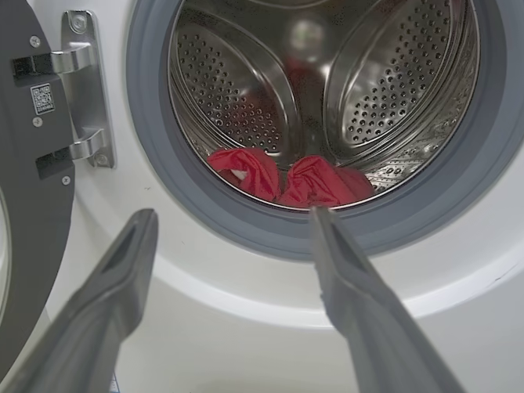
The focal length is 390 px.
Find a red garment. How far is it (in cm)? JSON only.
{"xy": [242, 164], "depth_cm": 54.3}
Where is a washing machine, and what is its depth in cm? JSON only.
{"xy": [9, 74], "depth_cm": 26.5}
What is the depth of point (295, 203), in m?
0.562
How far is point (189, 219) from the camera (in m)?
0.412
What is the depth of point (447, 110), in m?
0.655
